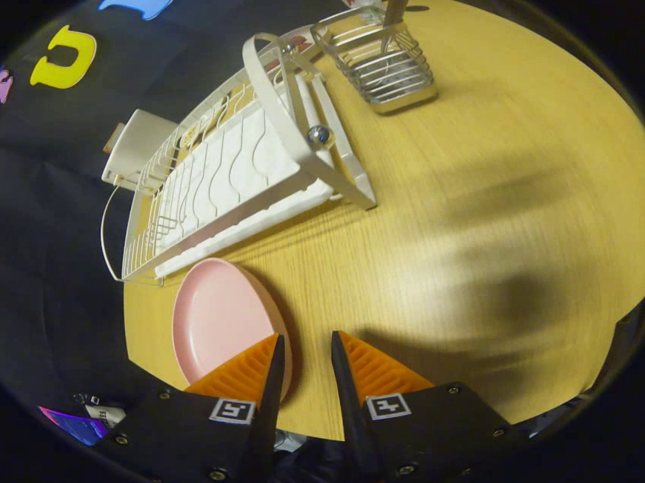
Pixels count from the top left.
estimated depth of the rack at (236, 176): 12.1 inches.
estimated depth of the table at (495, 206): 5.5 inches.
estimated depth of pixel (231, 295): 9.9 inches.
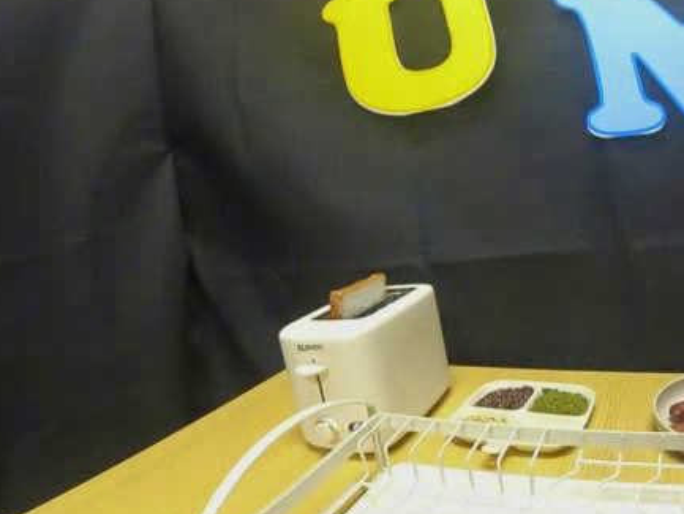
estimated depth of pixel (323, 370): 20.4 inches.
estimated depth of pixel (229, 410): 30.3 inches.
estimated depth of pixel (586, 165): 27.0 inches.
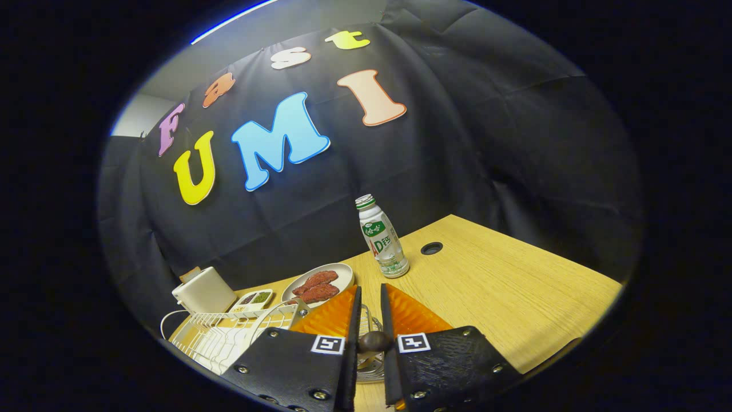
estimated depth of the wooden table at (515, 286): 7.6 inches.
estimated depth of the small bottle at (382, 237): 13.2 inches.
estimated depth of the small white tray at (254, 299): 17.2 inches.
